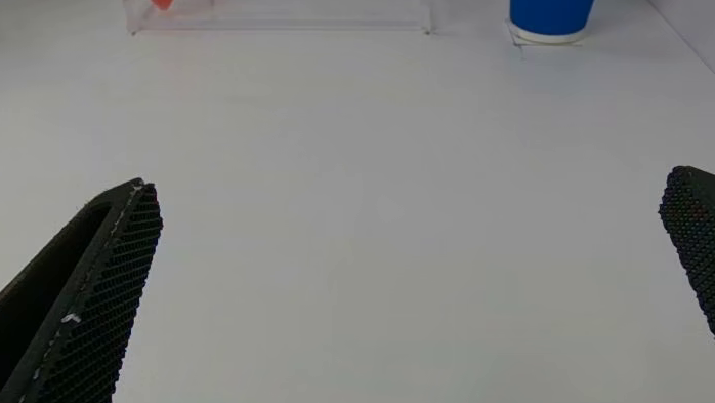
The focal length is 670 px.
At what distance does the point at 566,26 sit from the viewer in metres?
0.493

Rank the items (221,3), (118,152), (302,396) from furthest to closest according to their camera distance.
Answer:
1. (221,3)
2. (118,152)
3. (302,396)

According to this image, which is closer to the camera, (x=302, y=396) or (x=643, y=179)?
(x=302, y=396)

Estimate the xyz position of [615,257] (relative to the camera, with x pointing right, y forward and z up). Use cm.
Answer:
(12.2, 31.4, -2.7)

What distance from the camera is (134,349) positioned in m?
0.270

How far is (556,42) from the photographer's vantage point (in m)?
0.503

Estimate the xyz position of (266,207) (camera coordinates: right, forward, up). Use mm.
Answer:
(-47, 346, -3)

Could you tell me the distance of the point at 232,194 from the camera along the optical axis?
1.162 feet

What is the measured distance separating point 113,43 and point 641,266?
0.402 meters

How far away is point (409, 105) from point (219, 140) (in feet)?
0.403

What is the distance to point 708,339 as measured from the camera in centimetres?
27.4

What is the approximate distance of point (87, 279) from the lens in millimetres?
96

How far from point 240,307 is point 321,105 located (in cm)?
18.0

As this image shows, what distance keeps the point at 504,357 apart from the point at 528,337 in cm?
1.5

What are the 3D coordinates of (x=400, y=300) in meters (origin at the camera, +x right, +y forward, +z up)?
(0.019, 0.292, -0.044)

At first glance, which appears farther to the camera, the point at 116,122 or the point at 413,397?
the point at 116,122

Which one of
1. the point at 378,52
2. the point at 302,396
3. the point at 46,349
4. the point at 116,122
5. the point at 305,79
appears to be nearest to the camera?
the point at 46,349

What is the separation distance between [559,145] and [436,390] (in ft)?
0.644

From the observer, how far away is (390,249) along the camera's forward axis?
0.319m

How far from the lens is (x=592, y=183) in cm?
36.4

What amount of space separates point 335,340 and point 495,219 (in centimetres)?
11.2

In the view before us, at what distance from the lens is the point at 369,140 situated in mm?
398

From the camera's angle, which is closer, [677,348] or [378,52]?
[677,348]
